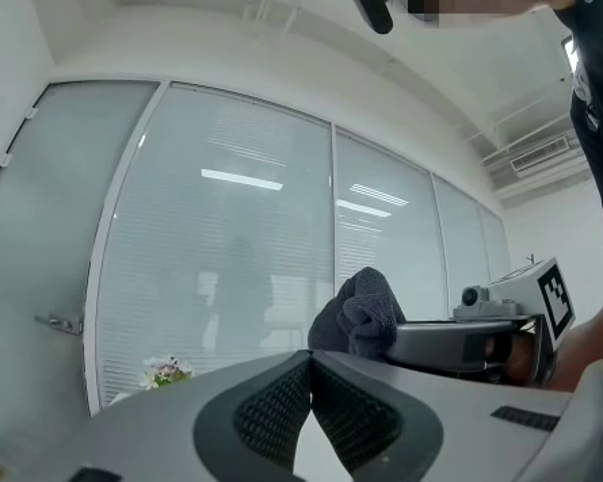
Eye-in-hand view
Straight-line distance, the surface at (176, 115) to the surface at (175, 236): 664 mm.
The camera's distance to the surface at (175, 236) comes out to 802 mm.
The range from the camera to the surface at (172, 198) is 829 mm.
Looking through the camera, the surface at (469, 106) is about 1725 mm away.
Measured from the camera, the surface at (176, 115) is 908 mm away.
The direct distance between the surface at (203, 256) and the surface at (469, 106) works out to 3010 mm.
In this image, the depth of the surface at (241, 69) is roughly 1117 mm.
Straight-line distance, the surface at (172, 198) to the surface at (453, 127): 3306 mm.
